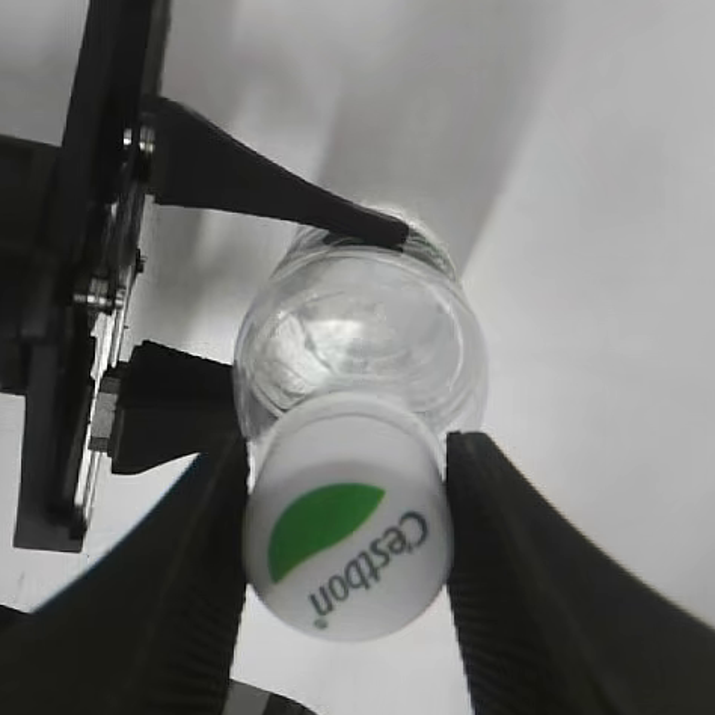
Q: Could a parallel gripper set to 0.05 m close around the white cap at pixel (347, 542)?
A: yes
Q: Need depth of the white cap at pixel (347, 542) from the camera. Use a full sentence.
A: The depth of the white cap at pixel (347, 542) is 10.3 cm.
